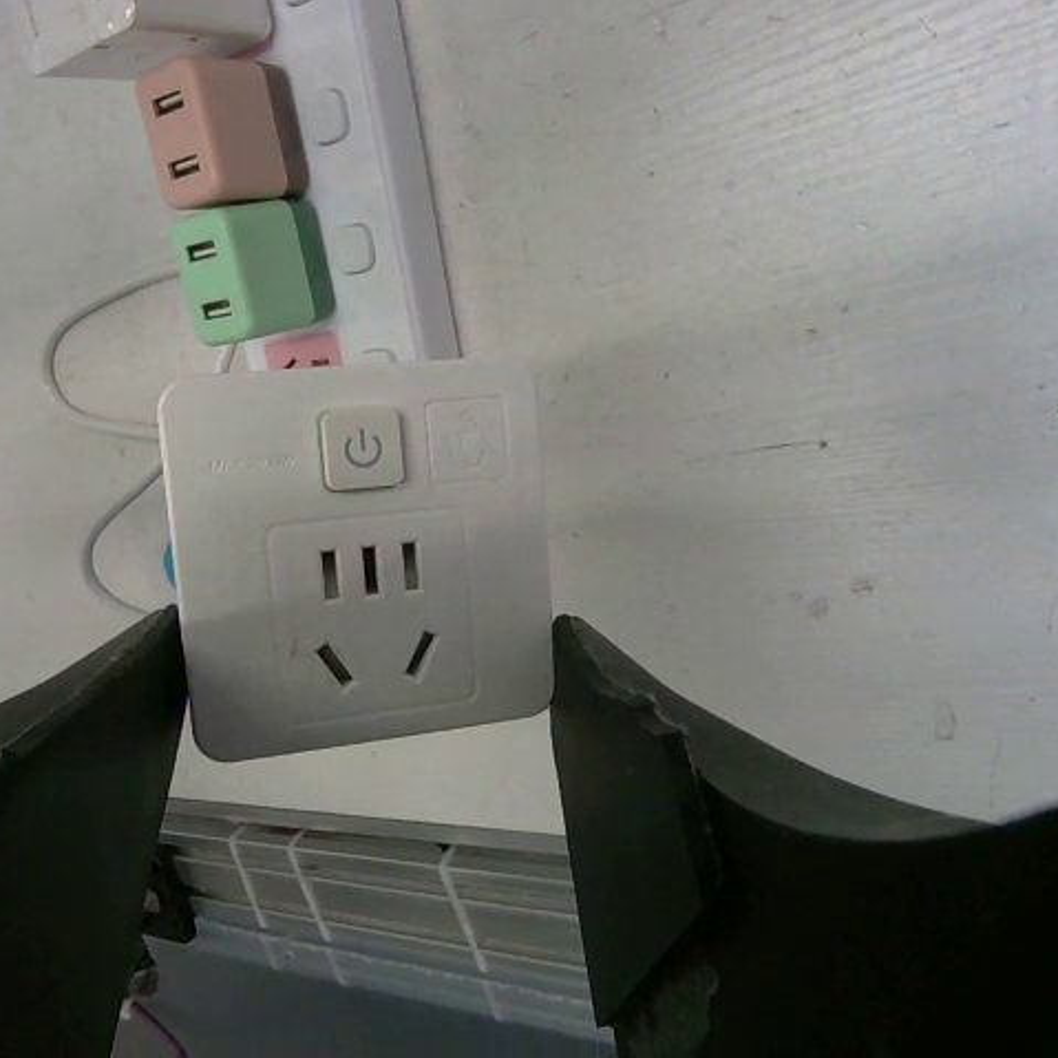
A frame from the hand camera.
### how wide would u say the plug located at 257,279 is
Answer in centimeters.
My estimate is 4.8 cm.

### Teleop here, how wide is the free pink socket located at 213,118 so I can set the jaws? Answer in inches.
1.6 in wide.

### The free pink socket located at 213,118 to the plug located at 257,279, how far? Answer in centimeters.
approx 4.7 cm

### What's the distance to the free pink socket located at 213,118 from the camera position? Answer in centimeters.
Depth: 25.2 cm.

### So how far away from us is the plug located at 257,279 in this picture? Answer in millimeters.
That's 269 mm.

